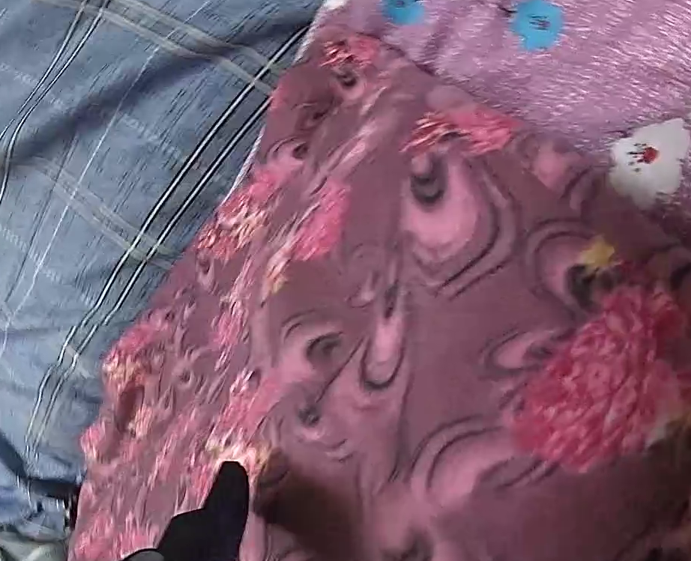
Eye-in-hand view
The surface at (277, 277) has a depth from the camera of 5.8in.
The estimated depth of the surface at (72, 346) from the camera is 14.1in.
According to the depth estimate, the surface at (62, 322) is 13.8in from the camera.
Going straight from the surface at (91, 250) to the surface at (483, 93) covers 11.9in.
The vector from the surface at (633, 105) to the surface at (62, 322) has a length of 16.4in.
